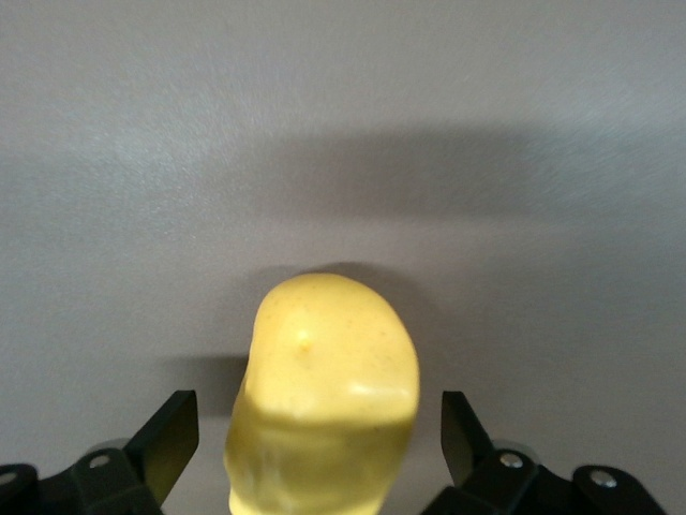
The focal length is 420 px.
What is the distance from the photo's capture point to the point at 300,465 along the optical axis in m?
0.124

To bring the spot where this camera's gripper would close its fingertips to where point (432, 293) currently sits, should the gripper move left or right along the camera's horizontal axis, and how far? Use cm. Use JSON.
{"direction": "right", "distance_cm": 4.1}

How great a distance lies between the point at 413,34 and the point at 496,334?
0.105m

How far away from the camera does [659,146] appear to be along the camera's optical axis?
0.445 feet

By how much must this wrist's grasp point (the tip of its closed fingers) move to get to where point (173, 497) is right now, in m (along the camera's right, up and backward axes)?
(-0.059, -0.032, 0.000)

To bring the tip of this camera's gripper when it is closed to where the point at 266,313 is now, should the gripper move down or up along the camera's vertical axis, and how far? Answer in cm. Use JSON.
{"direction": "up", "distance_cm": 4.6}

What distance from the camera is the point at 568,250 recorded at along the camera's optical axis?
0.143 m

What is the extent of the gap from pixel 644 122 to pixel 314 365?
13.2 cm

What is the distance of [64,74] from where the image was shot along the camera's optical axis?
0.133 m

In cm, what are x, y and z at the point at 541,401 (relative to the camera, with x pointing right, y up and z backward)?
(7.3, -5.2, -15.4)

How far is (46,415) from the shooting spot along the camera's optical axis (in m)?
0.156

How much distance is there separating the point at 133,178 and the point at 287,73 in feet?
0.205

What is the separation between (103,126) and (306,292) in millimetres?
87

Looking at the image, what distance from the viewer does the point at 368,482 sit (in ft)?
0.420

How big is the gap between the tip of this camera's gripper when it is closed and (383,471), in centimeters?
4.1

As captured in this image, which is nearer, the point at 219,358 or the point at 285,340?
the point at 285,340

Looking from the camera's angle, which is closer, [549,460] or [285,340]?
[285,340]

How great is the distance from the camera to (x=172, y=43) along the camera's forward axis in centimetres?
13.1

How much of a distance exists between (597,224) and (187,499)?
0.605ft

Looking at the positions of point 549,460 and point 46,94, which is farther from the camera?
point 549,460

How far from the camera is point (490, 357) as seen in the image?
151mm

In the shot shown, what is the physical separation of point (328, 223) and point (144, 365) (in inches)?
3.39

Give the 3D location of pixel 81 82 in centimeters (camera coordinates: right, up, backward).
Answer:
(-8.6, 5.8, -13.4)

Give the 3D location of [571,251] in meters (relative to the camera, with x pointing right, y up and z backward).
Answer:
(0.078, 0.004, -0.143)

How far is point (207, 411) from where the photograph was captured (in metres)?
0.156
